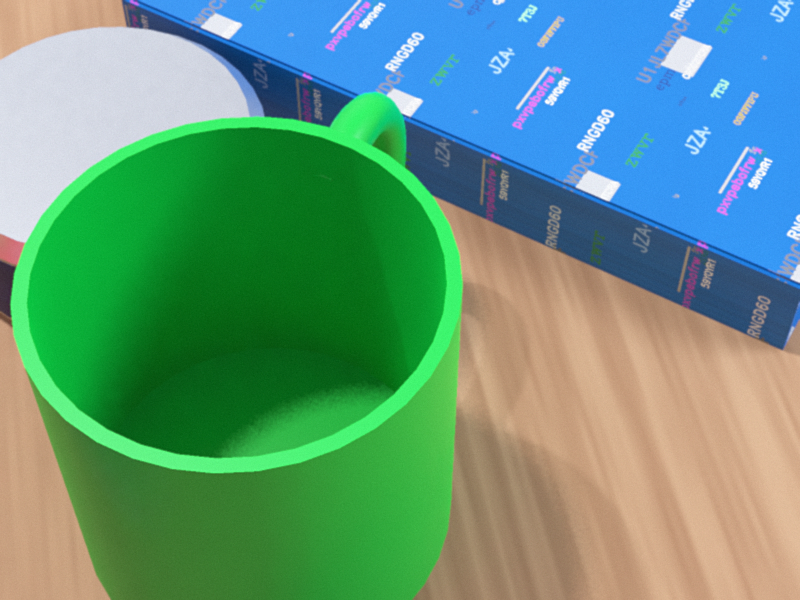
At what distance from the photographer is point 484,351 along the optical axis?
385 mm

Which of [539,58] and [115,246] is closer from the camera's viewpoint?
[115,246]

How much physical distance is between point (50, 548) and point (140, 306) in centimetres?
6.0

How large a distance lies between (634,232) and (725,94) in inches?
2.01

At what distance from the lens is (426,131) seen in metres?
0.398

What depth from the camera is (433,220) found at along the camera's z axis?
0.992 feet

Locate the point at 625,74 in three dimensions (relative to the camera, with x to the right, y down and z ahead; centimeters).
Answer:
(6.1, -6.1, 40.9)

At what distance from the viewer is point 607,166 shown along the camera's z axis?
1.275 feet

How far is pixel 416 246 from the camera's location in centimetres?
31.8

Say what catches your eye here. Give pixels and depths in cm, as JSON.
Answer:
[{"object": "mug", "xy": [250, 354], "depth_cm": 38.0}]

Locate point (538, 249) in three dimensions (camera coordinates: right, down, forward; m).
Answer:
(0.037, -0.013, 0.406)

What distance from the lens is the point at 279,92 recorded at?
1.379 feet

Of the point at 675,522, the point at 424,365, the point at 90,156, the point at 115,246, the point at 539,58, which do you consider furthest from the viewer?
the point at 539,58

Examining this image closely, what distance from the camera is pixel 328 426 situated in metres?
0.367

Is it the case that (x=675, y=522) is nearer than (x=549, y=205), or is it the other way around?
(x=675, y=522)

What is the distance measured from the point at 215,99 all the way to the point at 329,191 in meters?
0.075

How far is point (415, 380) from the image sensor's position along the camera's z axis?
279 mm

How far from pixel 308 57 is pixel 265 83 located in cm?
1.6
